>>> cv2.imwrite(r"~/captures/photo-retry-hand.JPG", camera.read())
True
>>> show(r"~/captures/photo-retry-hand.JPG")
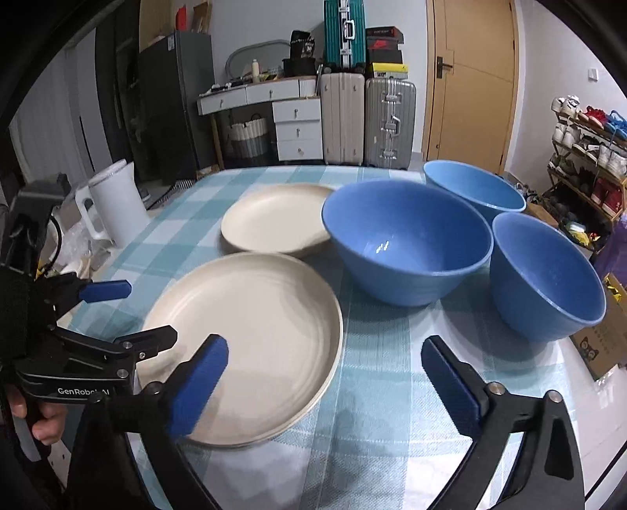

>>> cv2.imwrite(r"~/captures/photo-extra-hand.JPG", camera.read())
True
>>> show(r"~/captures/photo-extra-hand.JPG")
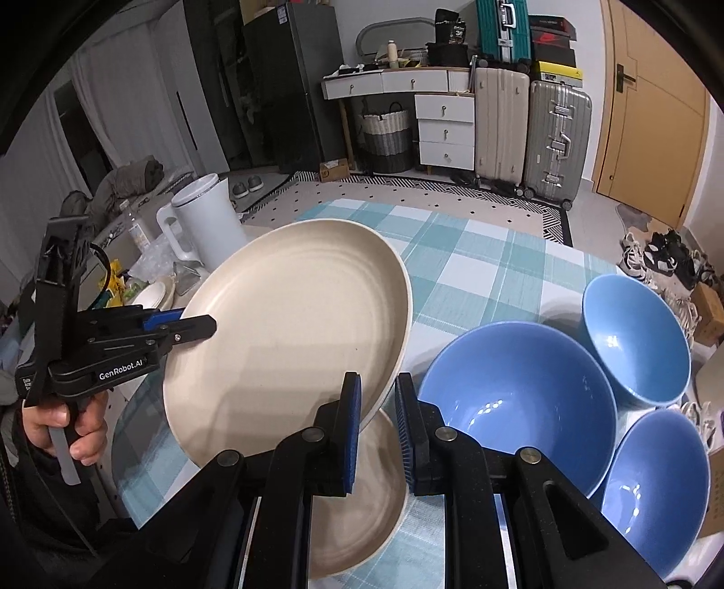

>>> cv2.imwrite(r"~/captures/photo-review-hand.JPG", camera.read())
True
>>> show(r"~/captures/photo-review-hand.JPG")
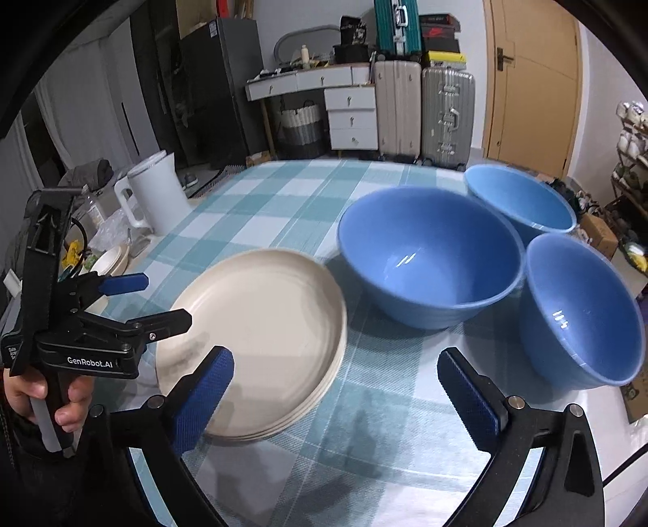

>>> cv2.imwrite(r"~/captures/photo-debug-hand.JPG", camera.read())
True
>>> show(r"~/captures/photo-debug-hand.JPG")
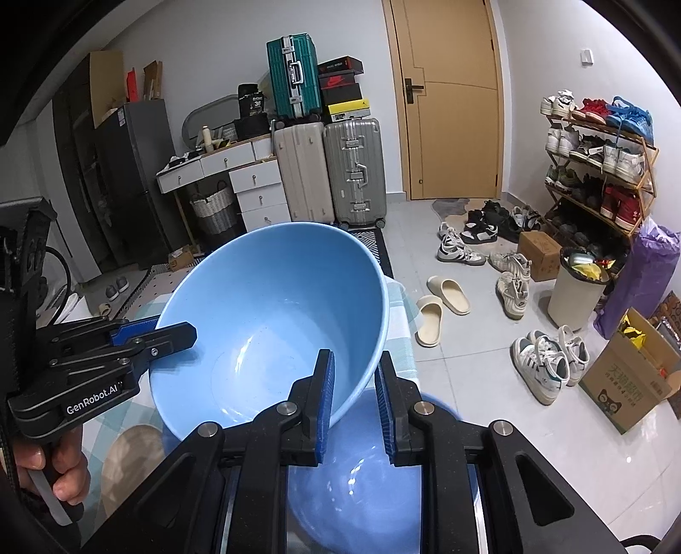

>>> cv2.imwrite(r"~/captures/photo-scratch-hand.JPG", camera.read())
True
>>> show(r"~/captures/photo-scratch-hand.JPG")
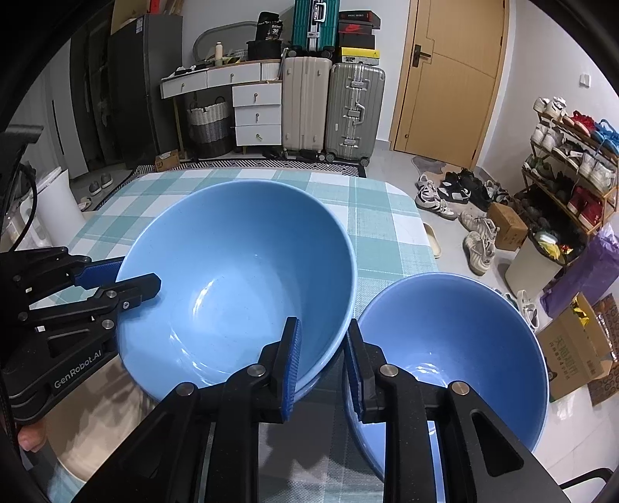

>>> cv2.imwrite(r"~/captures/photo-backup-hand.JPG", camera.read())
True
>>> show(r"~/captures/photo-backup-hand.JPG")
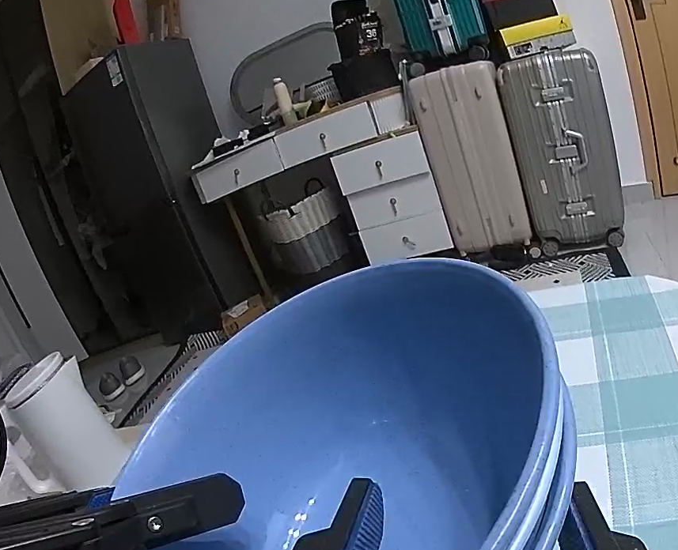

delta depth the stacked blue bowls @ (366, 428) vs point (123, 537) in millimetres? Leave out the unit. 62
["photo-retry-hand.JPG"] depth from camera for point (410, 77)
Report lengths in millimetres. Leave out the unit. 1669
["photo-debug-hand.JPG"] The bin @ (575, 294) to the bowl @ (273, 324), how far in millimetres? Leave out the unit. 1235
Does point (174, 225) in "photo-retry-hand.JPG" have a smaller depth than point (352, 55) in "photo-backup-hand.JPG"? Yes
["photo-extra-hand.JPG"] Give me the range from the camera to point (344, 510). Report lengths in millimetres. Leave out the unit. 213
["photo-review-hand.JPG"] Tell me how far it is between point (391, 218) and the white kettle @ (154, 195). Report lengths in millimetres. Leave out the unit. 660
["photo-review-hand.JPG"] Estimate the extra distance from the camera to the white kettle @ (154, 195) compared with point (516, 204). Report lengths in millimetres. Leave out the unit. 205
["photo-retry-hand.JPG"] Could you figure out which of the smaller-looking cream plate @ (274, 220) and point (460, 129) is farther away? point (460, 129)
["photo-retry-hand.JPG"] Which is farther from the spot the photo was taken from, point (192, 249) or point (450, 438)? point (192, 249)
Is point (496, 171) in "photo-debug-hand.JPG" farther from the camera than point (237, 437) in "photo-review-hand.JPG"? Yes
